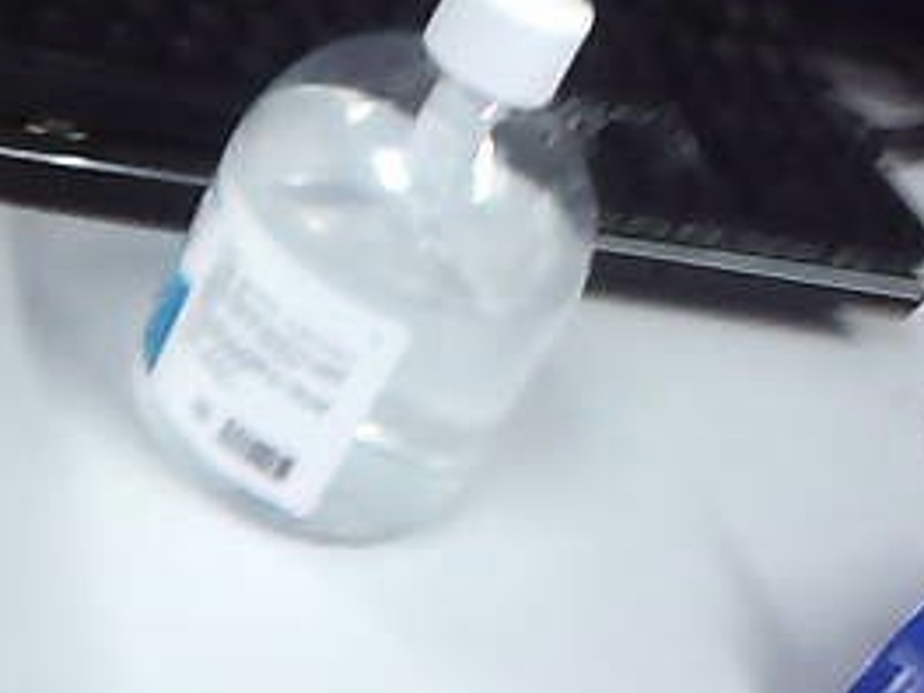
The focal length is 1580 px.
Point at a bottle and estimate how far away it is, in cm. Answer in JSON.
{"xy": [386, 253], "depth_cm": 32.5}
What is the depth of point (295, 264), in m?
0.326
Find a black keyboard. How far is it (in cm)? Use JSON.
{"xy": [99, 8], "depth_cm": 43.8}
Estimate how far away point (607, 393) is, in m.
0.449
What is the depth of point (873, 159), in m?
0.537
